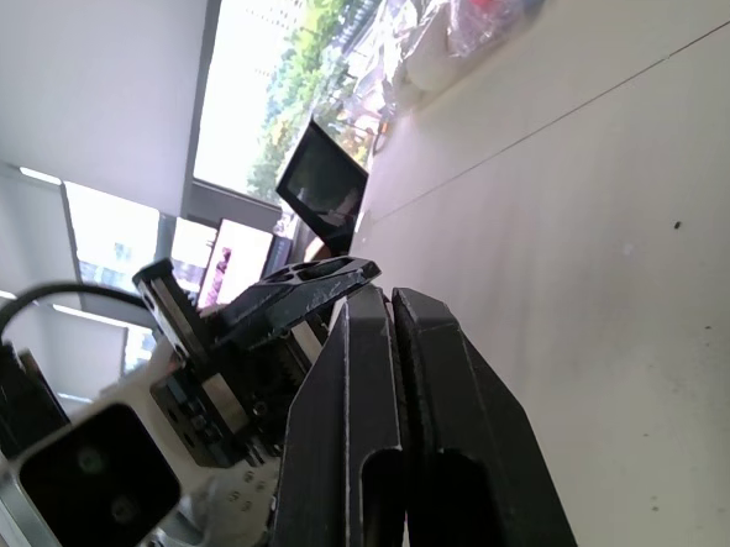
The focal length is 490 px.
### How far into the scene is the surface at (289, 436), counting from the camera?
Looks like 0.062 m.

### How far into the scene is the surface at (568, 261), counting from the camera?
Looks like 0.267 m.

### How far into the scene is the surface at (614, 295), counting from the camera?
Looks like 0.229 m.

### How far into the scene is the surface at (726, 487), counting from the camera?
Looks like 0.161 m.

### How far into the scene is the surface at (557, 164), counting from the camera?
Looks like 0.303 m.

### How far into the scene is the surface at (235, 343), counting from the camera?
Looks like 0.157 m.

